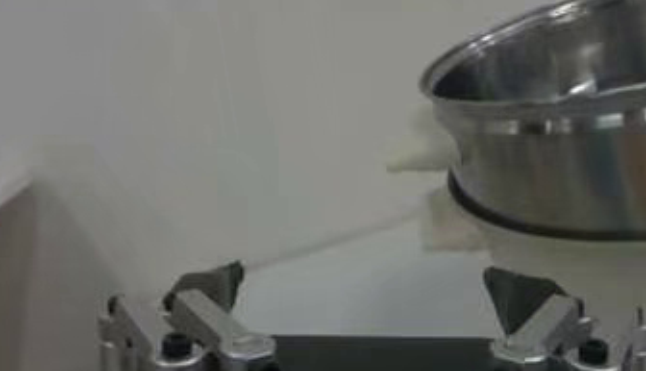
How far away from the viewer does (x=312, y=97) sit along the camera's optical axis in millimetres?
717

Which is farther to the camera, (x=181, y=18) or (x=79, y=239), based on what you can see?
(x=79, y=239)

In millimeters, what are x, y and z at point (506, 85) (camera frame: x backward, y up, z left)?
(-497, 80, -147)

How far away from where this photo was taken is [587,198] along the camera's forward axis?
0.299m

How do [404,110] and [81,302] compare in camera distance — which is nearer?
[404,110]

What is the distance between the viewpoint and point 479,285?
23.25 inches

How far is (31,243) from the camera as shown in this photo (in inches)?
30.46

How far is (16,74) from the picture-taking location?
709 mm

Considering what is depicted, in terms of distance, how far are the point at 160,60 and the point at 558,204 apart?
0.514 m

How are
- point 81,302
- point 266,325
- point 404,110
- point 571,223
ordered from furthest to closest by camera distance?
point 81,302, point 404,110, point 266,325, point 571,223

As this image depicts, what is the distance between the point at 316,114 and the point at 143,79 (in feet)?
0.651

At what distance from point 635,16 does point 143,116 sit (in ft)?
1.687

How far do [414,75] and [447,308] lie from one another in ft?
0.880

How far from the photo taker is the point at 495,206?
0.356m

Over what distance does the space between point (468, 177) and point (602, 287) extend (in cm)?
9.3

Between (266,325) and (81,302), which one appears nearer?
(266,325)

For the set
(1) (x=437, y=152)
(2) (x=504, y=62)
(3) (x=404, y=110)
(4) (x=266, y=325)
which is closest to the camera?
(1) (x=437, y=152)

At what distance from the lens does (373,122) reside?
726 mm

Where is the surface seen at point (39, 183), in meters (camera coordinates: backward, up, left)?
(-0.750, 0.003, 0.331)

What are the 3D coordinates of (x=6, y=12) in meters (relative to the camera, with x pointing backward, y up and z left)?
(-0.688, 0.190, 0.346)

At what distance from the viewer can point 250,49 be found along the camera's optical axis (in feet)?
2.294

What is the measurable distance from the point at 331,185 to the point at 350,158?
40mm

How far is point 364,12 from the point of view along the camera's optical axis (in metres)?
0.687
